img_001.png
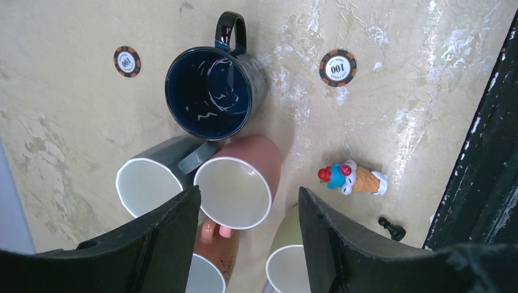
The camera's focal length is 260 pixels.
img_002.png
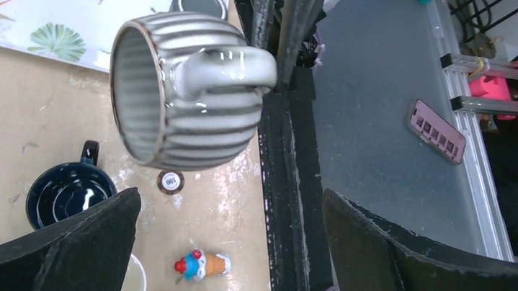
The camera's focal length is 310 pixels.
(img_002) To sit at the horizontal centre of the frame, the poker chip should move right.
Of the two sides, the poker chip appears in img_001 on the right.
